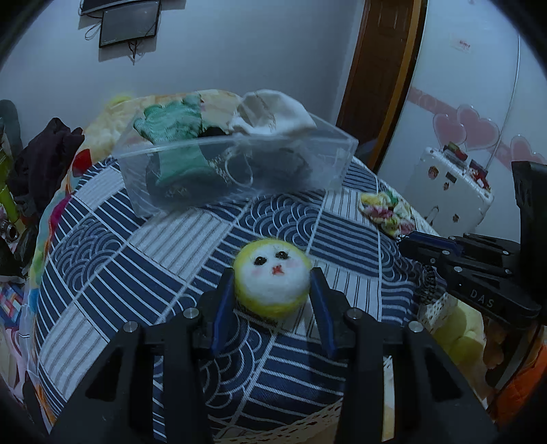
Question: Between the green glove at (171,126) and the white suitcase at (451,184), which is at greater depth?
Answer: In terms of distance to the camera, between the green glove at (171,126) and the white suitcase at (451,184) the larger belongs to the white suitcase.

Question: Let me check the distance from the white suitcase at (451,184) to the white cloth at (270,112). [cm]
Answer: The white suitcase at (451,184) and the white cloth at (270,112) are 74.5 centimeters apart.

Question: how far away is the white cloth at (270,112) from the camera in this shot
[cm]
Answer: Seen from the camera, the white cloth at (270,112) lies at a depth of 19.9 centimeters.

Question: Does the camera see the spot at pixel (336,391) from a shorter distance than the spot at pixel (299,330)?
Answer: Yes

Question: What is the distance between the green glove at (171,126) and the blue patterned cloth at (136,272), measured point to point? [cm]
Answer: The vector from the green glove at (171,126) to the blue patterned cloth at (136,272) has a length of 14.0 centimeters.

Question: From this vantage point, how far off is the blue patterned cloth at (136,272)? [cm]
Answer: From where the picture was taken, the blue patterned cloth at (136,272) is about 13.5 centimeters away.

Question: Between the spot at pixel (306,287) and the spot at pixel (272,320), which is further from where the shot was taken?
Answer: Ranking the spot at pixel (272,320) and the spot at pixel (306,287) by depth, the farther comes out as the spot at pixel (272,320).

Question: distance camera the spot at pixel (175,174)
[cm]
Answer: From the lens, the spot at pixel (175,174) is about 16.2 centimeters away.

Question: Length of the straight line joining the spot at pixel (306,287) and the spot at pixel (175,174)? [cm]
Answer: A straight line from the spot at pixel (306,287) to the spot at pixel (175,174) would be 13.8 centimeters long.

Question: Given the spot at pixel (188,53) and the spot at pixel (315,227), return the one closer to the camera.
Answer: In the depth comparison of the spot at pixel (188,53) and the spot at pixel (315,227), the closer one is the spot at pixel (315,227).

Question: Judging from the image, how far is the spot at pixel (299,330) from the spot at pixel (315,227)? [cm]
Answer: Between the spot at pixel (299,330) and the spot at pixel (315,227), the distance is 10.8 centimeters.

